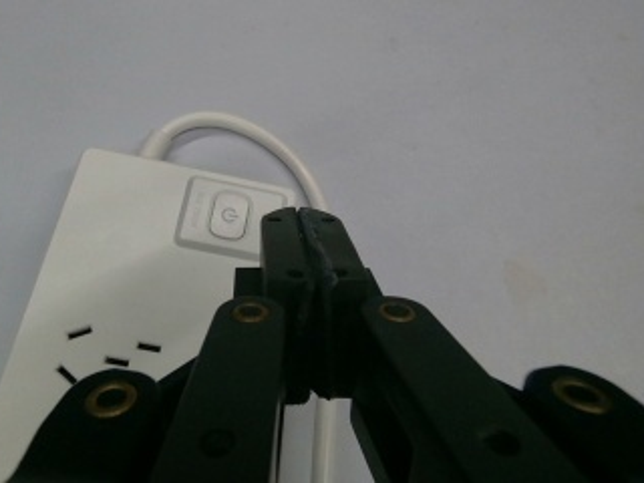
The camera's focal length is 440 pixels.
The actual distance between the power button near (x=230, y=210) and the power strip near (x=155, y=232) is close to 0.03 meters.
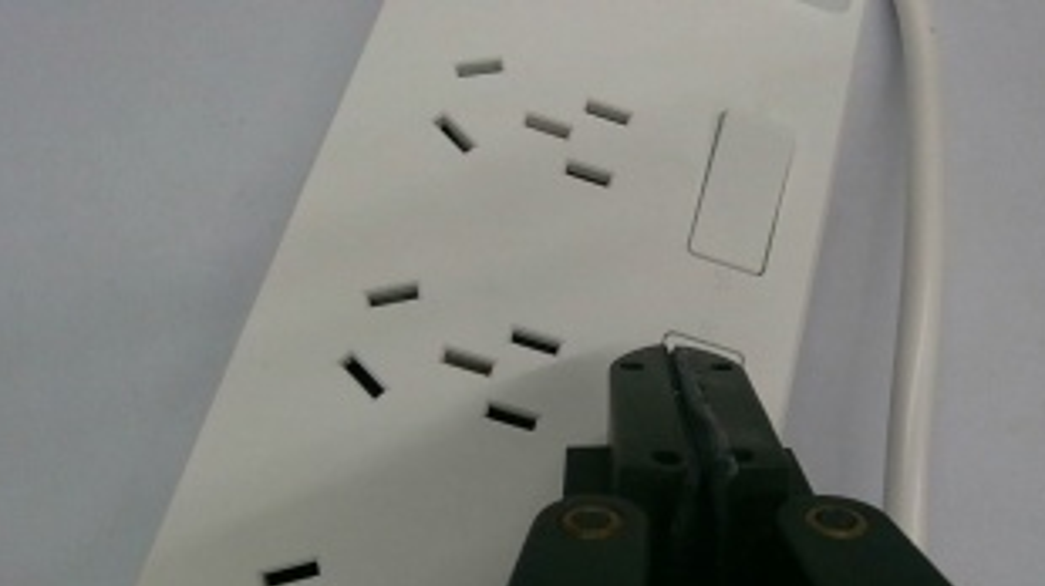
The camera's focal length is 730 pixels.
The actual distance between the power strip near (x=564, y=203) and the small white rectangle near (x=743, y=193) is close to 0.03 meters.
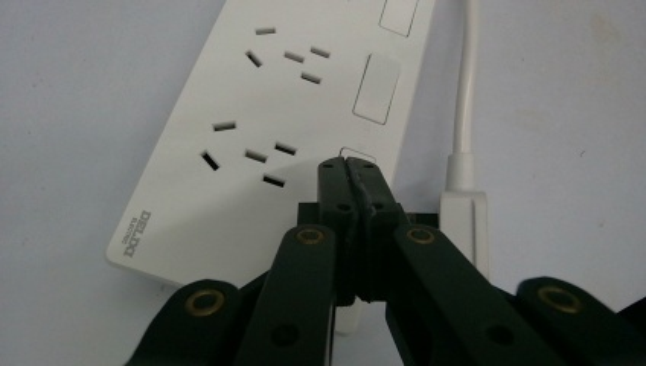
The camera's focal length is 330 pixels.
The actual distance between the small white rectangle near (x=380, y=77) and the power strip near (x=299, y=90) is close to 0.03 meters.
